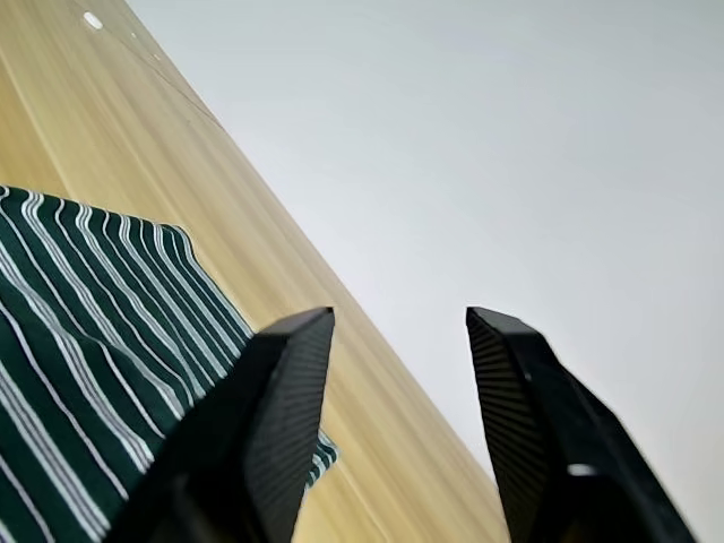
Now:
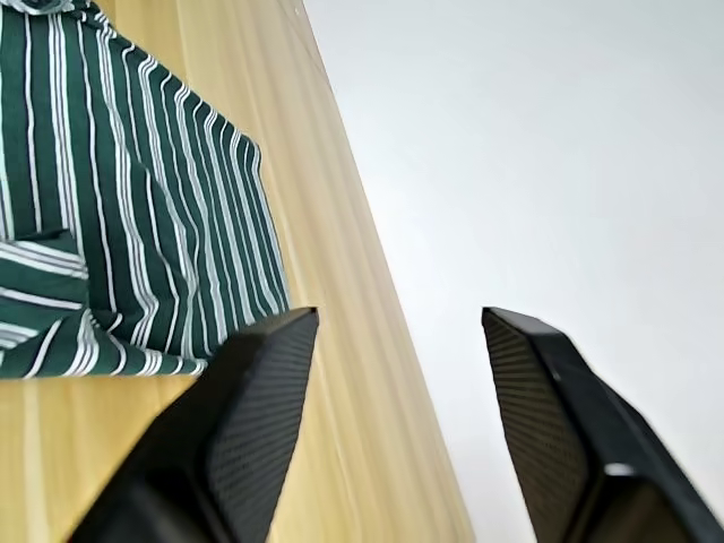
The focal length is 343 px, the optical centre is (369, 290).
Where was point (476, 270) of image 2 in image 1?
[447, 254]
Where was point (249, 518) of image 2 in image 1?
on the gripper
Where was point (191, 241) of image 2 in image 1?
[139, 346]
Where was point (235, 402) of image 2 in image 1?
on the gripper
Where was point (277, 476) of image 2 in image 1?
on the gripper
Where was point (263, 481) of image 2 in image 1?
on the gripper
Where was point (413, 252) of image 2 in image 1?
[378, 258]
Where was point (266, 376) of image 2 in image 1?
on the gripper
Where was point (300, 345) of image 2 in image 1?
on the gripper
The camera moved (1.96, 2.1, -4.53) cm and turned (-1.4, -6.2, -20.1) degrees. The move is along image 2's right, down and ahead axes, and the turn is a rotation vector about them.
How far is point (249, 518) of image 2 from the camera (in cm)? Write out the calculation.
Same point in image 1: it moves with the camera, so can't triangulate
Estimated depth ≈ 6.4 cm
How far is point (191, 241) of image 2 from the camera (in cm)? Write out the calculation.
Same point in image 1: (139, 346)
Lens distortion: small
Without the rotation = (139, 346) rotated by (1.4, 6.2, 20.1) degrees = (186, 263)
Disparity in y = 263 − 241 = 22 px
Pixels from centre = 263 − 290 = -27 px
Depth = (focal length × move down − pixels from centre × move ahead) / disparity = (343 × 2.1 − (-27) × (-4.53)) / 22 = (720.3 − 122.31) / 22 = 597.99 / 22 = 27.2 cm
